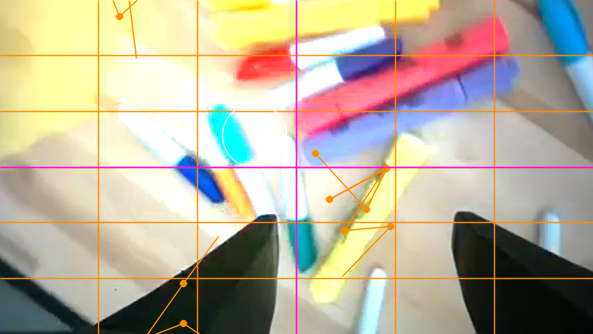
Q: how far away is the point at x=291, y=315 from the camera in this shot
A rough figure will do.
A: 0.31m
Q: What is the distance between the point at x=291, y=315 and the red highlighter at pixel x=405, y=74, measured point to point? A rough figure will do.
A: 0.18m
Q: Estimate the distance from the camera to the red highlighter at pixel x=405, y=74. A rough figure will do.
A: 0.23m
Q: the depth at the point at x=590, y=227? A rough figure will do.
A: 0.23m
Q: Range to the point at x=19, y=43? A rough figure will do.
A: 0.32m
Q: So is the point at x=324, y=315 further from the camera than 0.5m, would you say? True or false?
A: False
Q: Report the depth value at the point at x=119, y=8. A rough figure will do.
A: 0.28m
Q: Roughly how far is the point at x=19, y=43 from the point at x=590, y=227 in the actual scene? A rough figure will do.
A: 0.38m
